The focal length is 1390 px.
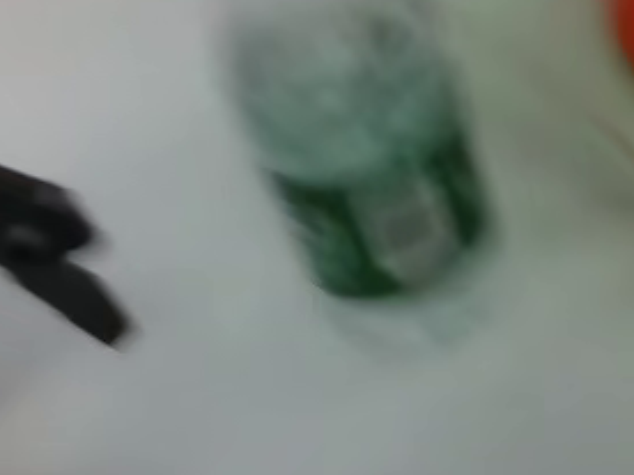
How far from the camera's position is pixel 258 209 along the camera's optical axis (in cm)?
51.6

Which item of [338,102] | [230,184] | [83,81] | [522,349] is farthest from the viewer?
[83,81]

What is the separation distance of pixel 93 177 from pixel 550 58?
0.20m

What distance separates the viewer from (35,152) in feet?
1.95

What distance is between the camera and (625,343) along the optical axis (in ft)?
1.33

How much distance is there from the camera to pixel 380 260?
1.288 ft

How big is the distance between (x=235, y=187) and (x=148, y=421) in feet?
0.38

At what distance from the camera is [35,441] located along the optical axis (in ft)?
1.51

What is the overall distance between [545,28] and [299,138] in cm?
14.9

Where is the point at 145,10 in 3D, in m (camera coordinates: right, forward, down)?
(-0.078, 0.661, -0.105)

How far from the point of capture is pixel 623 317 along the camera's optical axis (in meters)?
0.41

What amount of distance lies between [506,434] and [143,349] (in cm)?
14.0

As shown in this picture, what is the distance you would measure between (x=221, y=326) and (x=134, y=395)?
36 millimetres

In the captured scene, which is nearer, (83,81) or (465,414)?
(465,414)

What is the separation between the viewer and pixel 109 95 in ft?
2.01

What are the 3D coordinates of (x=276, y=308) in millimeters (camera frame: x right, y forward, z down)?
(-13, 470, 24)

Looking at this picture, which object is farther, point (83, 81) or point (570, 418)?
point (83, 81)

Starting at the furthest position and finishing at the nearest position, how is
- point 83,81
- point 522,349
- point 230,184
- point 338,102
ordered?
point 83,81 → point 230,184 → point 522,349 → point 338,102

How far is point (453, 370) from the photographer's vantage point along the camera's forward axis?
0.42 metres

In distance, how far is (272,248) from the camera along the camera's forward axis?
19.54 inches

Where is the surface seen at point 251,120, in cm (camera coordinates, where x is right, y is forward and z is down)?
(-1.7, 37.8, -3.1)
